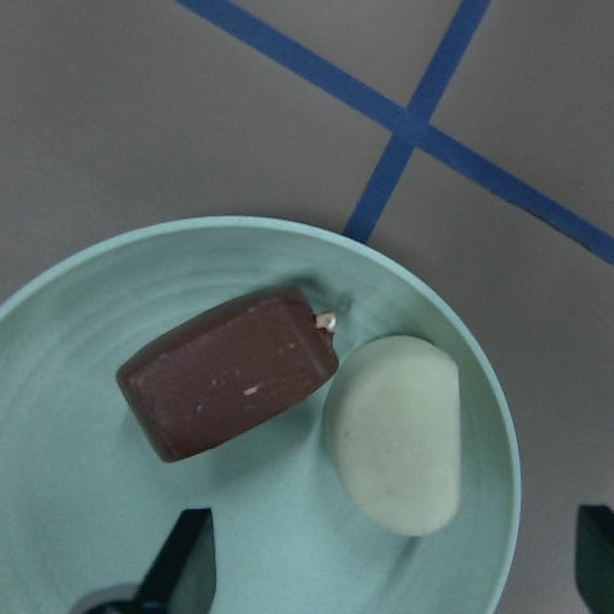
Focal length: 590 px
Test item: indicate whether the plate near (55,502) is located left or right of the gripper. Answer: left
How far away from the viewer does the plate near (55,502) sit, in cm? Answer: approx. 20.3 centimetres
